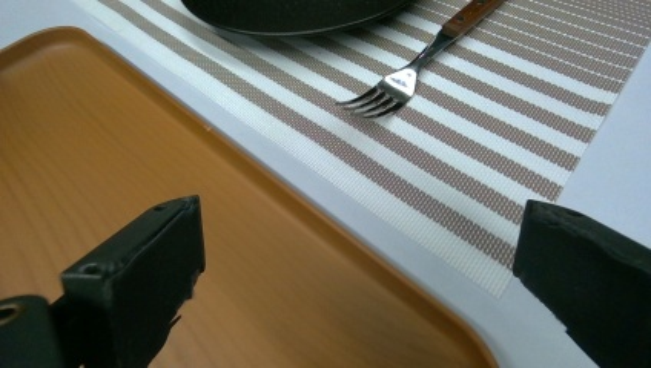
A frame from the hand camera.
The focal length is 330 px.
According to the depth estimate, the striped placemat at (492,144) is 188mm from the camera.
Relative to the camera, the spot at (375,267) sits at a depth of 149mm.
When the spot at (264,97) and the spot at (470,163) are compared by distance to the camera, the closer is the spot at (470,163).
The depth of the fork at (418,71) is 217mm.
